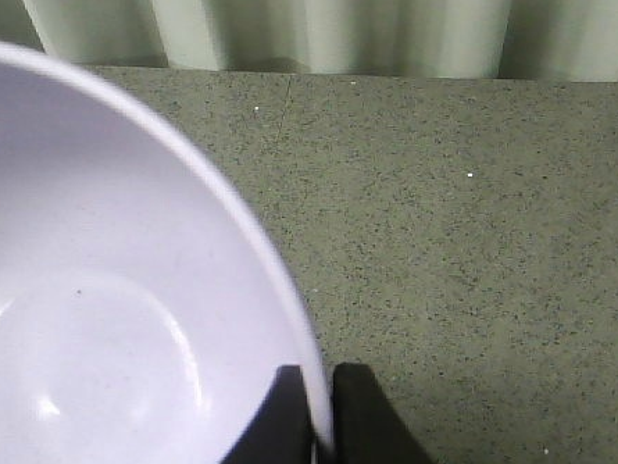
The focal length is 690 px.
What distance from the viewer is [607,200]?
54.6 cm

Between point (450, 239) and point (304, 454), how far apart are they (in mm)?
459

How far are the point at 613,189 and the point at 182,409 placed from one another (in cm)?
47.9

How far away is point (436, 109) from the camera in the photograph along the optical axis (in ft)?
2.037

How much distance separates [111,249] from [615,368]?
0.399 m

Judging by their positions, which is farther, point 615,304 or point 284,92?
point 284,92

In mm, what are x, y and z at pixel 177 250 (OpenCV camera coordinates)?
(-30, 4, 158)

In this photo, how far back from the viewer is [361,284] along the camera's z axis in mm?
514

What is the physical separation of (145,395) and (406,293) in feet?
1.165

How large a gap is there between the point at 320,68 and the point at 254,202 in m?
0.170

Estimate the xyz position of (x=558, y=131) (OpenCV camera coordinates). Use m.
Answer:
(0.215, -0.087, 0.595)

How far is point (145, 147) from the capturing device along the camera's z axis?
143mm

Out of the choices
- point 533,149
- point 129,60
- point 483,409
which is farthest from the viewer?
point 129,60

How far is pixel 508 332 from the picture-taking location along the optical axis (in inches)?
18.98

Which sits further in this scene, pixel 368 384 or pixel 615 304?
pixel 615 304

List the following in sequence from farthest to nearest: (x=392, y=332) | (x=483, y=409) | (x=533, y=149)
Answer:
1. (x=533, y=149)
2. (x=392, y=332)
3. (x=483, y=409)

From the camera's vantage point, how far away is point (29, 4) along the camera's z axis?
63.5 cm

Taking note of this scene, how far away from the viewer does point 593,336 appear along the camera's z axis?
47.6 centimetres

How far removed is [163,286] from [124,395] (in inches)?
1.13

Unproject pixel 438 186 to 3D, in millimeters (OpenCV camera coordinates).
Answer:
(106, -37, 566)

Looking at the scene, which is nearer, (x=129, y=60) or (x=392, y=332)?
(x=392, y=332)

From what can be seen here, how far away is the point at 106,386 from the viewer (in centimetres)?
16.9

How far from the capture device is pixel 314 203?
22.22 inches
